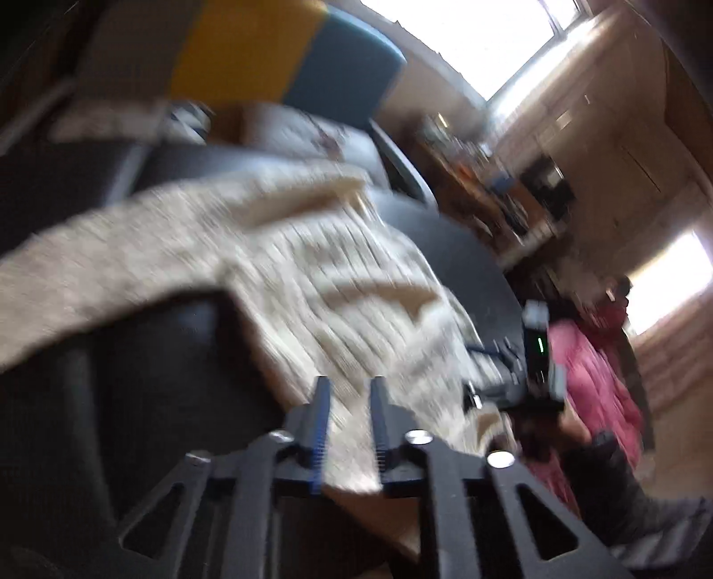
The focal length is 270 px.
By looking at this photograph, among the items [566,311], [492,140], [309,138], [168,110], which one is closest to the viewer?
[168,110]

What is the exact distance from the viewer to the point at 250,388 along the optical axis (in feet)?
0.660

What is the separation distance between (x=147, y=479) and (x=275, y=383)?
12.5 cm

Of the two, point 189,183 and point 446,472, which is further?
point 189,183

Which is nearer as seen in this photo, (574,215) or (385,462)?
(385,462)

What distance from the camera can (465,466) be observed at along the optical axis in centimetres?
6.7

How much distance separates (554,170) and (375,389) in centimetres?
278.4

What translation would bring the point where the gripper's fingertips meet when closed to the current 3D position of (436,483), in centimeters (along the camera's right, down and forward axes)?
(2.2, 0.9, -7.4)

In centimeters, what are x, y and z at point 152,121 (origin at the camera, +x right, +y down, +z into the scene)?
(-43.9, -42.0, 37.7)

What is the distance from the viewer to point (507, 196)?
161.5cm

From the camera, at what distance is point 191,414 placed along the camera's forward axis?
0.164 m

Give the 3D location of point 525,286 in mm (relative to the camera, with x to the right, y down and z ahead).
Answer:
(1811, -252, 2433)

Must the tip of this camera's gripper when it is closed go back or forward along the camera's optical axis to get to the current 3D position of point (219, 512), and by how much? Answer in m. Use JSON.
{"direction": "back", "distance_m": 0.079}

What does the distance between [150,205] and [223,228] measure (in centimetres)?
9.0

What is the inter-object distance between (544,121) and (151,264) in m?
2.010

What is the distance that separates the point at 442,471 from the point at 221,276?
0.218 meters

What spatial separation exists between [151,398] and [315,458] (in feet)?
0.513

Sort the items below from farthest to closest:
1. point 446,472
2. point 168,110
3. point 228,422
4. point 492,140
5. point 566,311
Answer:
point 566,311 → point 492,140 → point 168,110 → point 228,422 → point 446,472

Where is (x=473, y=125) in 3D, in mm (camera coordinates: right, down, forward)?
(780, -1178, 1331)

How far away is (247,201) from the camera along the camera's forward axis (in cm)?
26.7

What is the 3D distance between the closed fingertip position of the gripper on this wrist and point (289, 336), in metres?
0.098

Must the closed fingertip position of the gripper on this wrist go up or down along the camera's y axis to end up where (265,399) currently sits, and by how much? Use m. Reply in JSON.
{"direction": "down", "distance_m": 0.036}

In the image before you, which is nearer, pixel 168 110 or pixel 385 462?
pixel 385 462

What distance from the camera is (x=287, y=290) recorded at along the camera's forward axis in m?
0.233

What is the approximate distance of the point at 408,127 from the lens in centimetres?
123.7

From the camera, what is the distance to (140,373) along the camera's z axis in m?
0.154

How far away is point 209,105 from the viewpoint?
1.876 ft
